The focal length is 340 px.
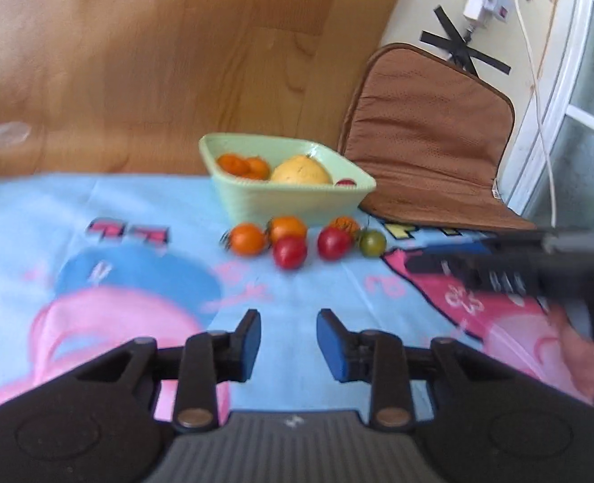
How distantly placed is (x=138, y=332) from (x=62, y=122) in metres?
0.34

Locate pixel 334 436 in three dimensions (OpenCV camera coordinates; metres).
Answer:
(0.007, 0.036, 0.054)

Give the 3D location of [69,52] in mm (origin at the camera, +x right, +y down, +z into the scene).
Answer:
(-276, -229, 289)

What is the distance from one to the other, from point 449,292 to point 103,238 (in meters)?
0.32

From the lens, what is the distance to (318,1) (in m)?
0.33

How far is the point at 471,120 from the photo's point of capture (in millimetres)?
503

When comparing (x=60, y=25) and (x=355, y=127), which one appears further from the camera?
(x=355, y=127)

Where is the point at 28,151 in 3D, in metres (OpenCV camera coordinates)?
(-0.347, -0.116, 0.317)

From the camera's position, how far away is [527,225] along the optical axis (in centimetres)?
47.9

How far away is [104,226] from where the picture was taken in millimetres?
267

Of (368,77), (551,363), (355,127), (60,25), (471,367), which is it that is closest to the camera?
(471,367)

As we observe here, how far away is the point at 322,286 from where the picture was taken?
0.27 meters

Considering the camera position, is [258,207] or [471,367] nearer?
[471,367]

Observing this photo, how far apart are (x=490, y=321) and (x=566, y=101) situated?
54.2cm

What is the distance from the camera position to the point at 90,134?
1.189 feet

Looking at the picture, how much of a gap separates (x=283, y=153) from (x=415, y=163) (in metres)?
0.23

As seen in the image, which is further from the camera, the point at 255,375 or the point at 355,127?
the point at 355,127

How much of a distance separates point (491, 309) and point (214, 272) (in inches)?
10.13

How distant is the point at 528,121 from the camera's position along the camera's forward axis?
0.55m

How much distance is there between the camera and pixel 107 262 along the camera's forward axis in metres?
0.23

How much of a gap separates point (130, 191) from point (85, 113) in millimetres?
145

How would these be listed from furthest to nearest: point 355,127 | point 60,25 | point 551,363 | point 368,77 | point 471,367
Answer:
point 355,127 > point 368,77 > point 60,25 > point 551,363 > point 471,367

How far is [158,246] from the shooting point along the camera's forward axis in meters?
0.26
